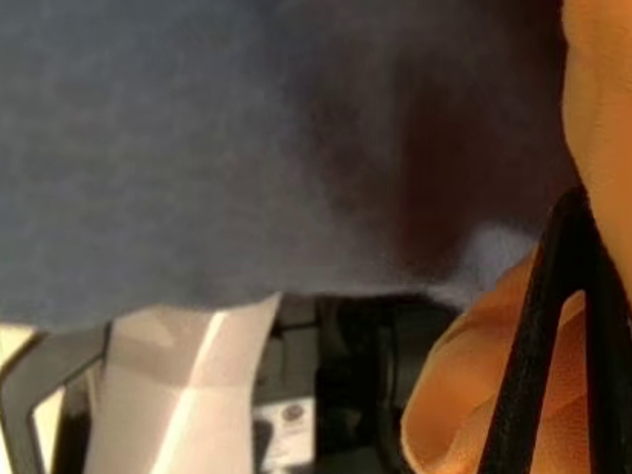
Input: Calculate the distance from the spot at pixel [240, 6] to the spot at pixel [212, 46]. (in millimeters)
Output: 6 mm
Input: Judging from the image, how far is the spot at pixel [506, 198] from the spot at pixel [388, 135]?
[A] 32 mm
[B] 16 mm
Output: A
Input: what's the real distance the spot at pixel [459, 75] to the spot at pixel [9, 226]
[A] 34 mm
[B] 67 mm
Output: B
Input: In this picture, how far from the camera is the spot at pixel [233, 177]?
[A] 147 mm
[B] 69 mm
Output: A
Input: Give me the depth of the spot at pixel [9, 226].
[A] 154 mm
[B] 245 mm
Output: A
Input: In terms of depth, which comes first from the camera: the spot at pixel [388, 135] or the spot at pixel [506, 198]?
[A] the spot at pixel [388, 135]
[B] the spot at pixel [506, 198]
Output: A
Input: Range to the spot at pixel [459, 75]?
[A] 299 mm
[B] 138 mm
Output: B
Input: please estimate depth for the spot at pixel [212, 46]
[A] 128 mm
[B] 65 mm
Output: A
